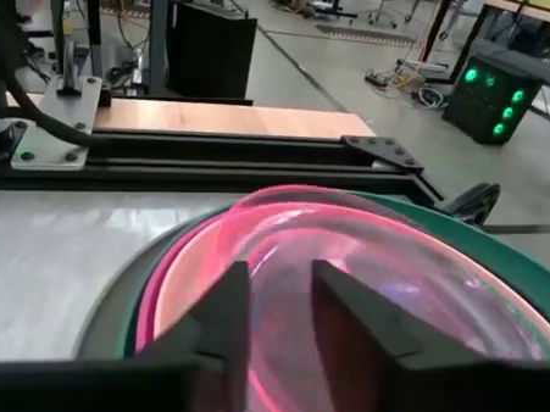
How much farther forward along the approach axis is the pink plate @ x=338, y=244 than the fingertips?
Around 9.3 centimetres to go.

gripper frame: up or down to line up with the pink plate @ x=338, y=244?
Go down.

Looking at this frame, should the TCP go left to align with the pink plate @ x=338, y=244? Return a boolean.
False

